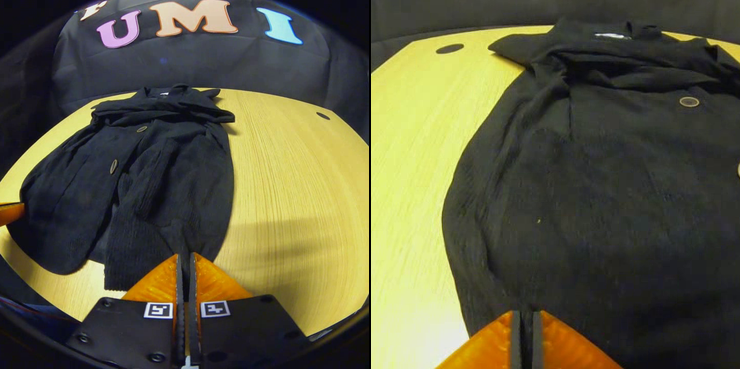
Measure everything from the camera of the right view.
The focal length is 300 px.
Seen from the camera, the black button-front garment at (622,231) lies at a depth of 15.4 centimetres.
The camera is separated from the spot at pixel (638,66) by 26.0 centimetres.
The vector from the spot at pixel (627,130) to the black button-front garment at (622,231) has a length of 10.4 centimetres.
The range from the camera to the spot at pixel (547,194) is 17.6 centimetres.
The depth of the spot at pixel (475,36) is 49.0 centimetres.
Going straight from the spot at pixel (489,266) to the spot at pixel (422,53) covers 48.4 centimetres.
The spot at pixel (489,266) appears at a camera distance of 14.5 centimetres.
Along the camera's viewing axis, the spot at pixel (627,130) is 22.1 centimetres out.
